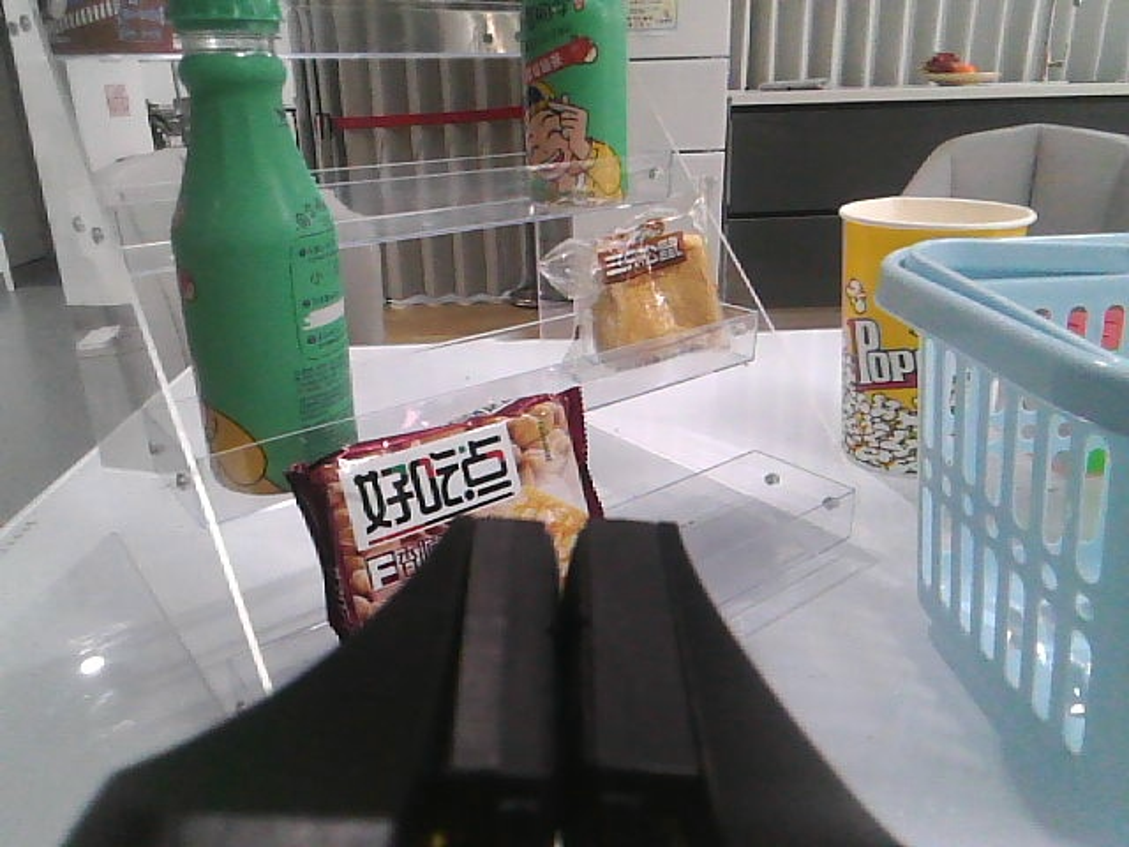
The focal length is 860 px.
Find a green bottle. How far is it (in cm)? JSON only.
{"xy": [265, 265], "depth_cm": 34.5}
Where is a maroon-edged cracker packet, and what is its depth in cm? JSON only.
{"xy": [450, 503], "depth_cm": 36.8}
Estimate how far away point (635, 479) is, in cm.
61.2
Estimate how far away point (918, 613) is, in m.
0.45
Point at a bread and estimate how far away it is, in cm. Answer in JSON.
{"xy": [650, 283], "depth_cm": 50.3}
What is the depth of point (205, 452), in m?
0.39
